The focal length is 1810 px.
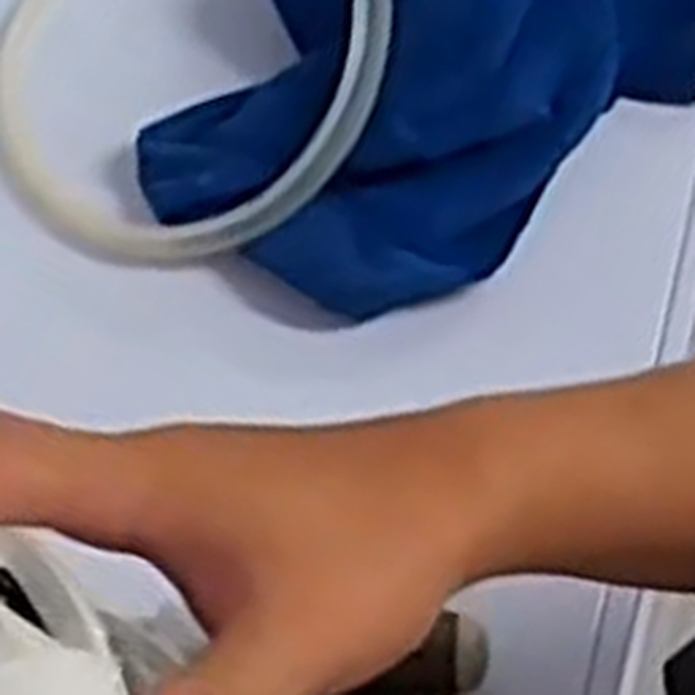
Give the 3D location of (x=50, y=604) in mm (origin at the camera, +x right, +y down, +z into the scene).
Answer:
(-66, 57, 418)

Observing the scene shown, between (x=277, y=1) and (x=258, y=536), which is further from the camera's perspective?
(x=277, y=1)

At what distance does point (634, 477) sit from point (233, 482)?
0.100 meters

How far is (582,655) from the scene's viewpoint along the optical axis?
66.3cm

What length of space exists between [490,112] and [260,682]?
0.370 metres

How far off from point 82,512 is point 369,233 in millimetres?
310

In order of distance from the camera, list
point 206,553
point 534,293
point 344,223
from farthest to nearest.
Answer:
point 534,293
point 344,223
point 206,553

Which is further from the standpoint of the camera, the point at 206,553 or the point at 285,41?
the point at 285,41

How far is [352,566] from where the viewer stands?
428 mm

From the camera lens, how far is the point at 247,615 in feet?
1.356

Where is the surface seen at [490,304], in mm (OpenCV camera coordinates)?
(63, -19, 797)

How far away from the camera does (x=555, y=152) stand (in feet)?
2.408

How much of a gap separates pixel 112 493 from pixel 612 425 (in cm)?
12.7

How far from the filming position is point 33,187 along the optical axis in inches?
30.46

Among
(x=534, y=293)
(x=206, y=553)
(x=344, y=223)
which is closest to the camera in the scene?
(x=206, y=553)

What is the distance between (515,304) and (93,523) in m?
0.391

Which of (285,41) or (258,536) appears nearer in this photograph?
(258,536)

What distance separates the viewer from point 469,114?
2.379 feet

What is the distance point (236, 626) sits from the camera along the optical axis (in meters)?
0.411

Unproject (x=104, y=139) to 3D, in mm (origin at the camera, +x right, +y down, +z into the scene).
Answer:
(-105, -91, 791)

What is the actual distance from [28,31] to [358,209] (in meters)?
0.191

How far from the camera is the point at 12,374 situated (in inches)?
29.56

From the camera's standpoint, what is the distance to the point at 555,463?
1.484 feet
